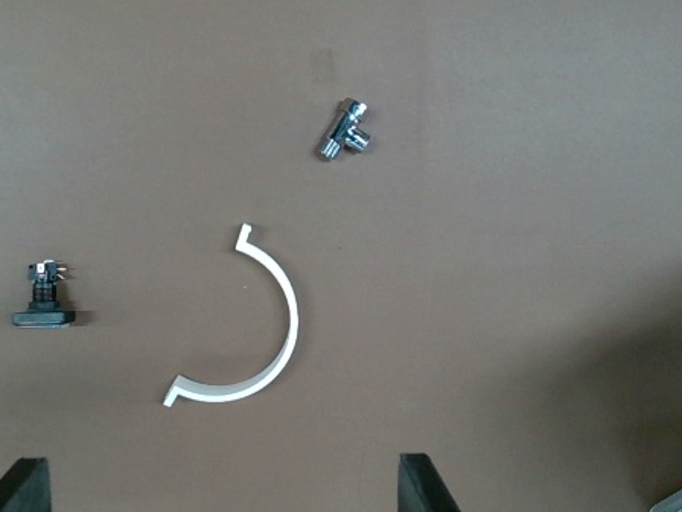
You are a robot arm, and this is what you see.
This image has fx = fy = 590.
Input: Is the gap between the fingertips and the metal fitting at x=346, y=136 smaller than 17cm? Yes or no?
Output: no
